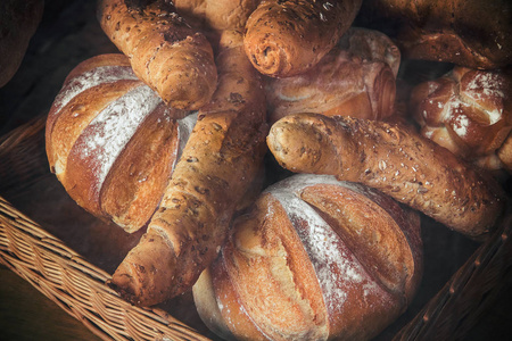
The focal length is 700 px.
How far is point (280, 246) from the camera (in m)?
0.65
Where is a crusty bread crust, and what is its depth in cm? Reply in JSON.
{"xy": [390, 166], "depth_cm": 65.8}
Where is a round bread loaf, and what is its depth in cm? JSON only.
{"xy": [114, 140], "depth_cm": 71.1}
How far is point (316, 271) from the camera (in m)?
0.64
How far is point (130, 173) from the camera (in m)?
0.71
